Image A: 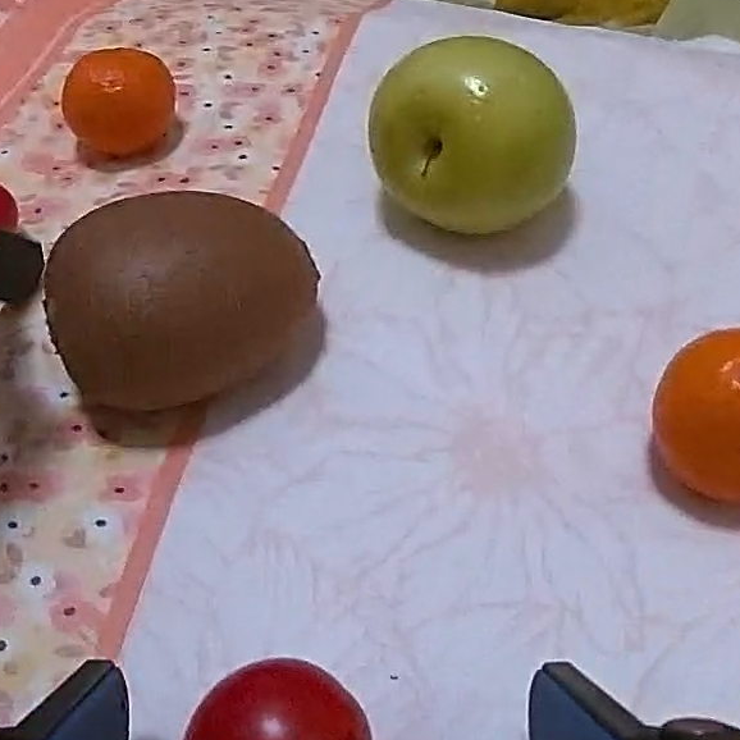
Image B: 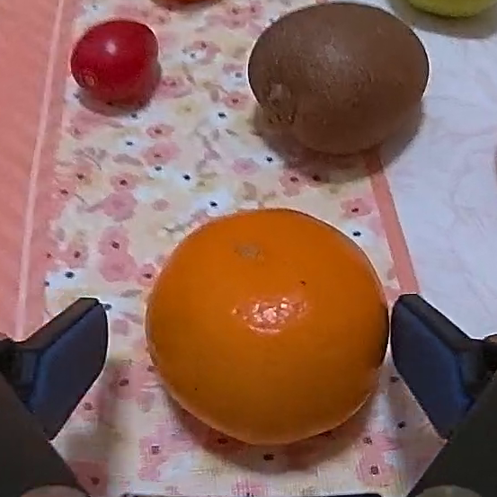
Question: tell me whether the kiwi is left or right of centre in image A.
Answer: left

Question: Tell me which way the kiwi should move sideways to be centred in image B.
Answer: left

